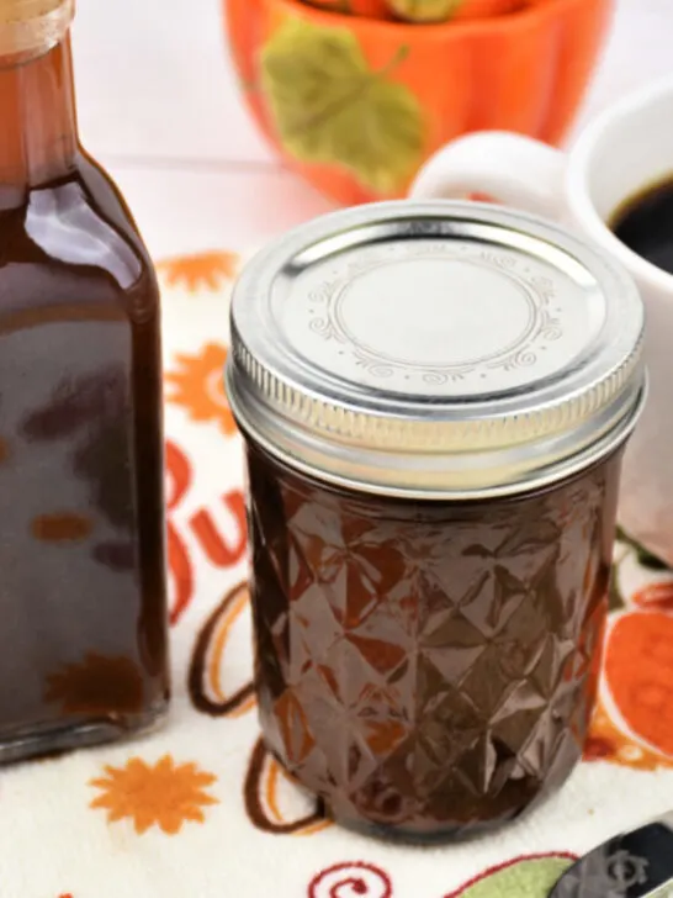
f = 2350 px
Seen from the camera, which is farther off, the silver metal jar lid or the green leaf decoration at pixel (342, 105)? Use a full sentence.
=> Of the silver metal jar lid and the green leaf decoration at pixel (342, 105), the one with the larger depth is the green leaf decoration.
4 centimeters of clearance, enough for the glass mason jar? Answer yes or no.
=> No
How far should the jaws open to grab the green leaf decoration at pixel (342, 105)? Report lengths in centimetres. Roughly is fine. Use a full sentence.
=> The real-world width of the green leaf decoration at pixel (342, 105) is close to 5 centimeters.
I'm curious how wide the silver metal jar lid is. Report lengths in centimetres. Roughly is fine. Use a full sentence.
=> The width of the silver metal jar lid is 7 centimeters.
